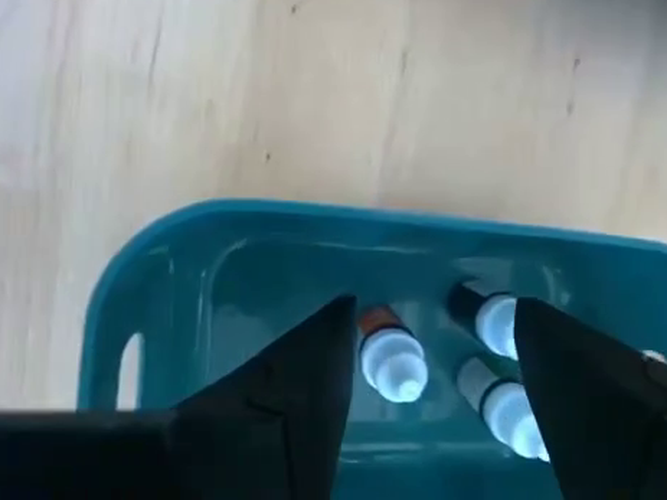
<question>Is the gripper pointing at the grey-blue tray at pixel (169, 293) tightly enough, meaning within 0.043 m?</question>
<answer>No.</answer>
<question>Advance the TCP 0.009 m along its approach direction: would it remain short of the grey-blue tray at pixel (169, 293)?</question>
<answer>Yes.</answer>
